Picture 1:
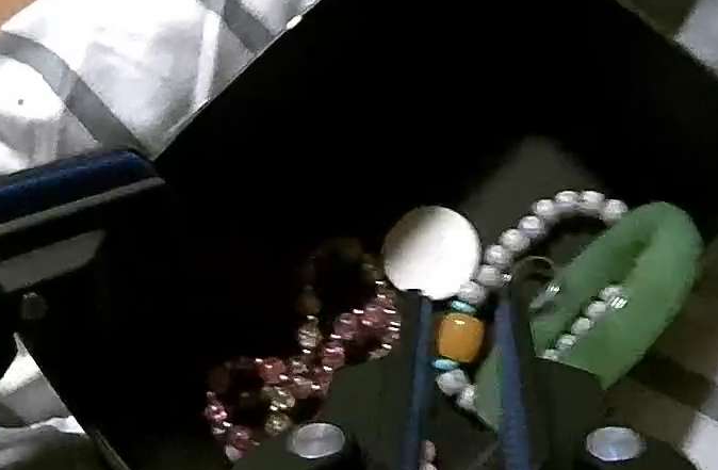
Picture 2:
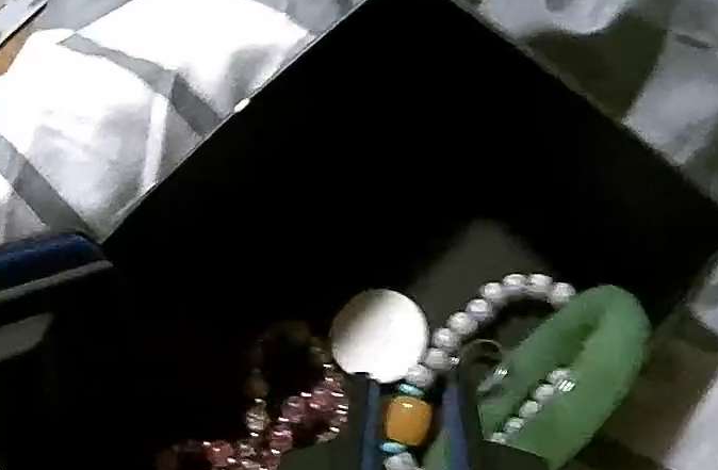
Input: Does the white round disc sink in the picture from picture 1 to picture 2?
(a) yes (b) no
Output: (a)
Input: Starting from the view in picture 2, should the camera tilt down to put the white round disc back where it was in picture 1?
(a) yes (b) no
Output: (a)
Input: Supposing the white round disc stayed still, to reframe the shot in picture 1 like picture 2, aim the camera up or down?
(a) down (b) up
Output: (b)
